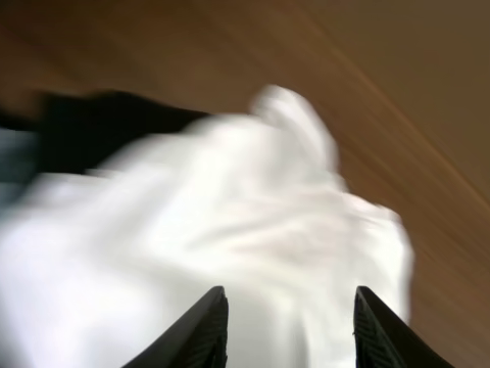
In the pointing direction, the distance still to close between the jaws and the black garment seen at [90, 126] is 20 cm.
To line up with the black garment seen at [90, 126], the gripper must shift left.
